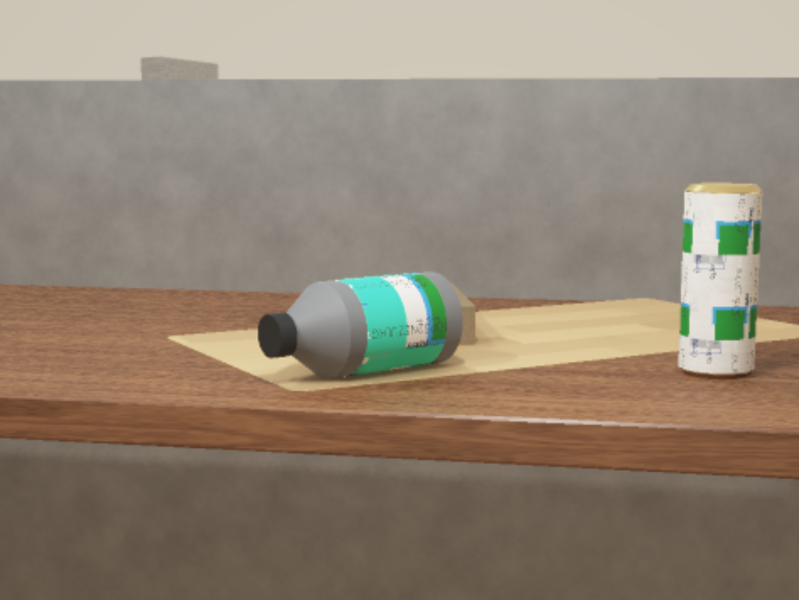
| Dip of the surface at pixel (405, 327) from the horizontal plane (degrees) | 88 |
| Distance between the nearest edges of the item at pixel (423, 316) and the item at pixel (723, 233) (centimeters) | 15.5 |
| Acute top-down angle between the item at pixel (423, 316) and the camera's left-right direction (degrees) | 37 |
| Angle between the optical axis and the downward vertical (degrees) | 82 |
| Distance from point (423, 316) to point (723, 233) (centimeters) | 21.4 |
